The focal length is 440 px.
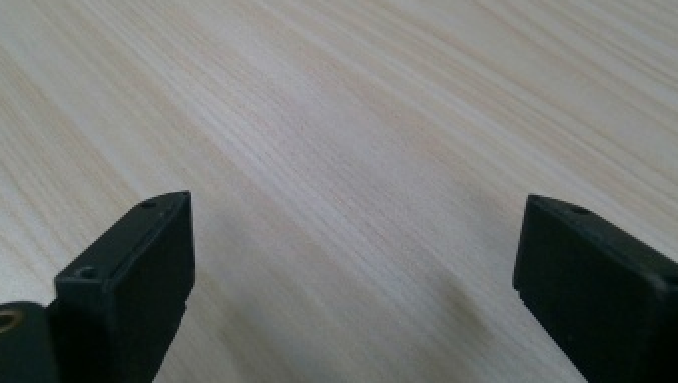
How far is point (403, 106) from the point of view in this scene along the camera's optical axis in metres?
0.146

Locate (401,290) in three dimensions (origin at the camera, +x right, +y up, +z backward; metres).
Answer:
(0.017, -0.027, -0.119)

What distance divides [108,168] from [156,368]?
7.4 centimetres

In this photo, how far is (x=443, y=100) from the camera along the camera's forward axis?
14.9cm

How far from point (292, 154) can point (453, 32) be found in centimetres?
8.1

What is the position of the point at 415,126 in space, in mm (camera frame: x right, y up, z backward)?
(25, 21, -143)

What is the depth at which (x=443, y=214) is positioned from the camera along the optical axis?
13.0cm

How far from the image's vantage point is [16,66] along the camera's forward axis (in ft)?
0.454

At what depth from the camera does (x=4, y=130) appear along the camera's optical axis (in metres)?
0.128

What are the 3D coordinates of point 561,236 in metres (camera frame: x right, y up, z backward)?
(0.041, -0.008, -0.082)

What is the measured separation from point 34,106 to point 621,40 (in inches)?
8.31

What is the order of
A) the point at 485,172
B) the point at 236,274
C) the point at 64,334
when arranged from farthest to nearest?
the point at 485,172 > the point at 236,274 > the point at 64,334

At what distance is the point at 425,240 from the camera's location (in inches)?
4.97

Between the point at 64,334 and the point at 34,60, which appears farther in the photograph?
the point at 34,60

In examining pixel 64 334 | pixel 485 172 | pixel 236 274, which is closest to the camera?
pixel 64 334

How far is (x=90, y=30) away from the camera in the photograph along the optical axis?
14.8 centimetres

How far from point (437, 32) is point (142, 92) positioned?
10.8 centimetres

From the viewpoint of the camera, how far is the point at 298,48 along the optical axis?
0.502 feet

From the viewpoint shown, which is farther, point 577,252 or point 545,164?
point 545,164

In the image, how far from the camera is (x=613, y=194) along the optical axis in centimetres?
14.0

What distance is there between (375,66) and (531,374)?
0.105m

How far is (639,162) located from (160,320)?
0.150 metres

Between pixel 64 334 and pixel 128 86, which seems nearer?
pixel 64 334
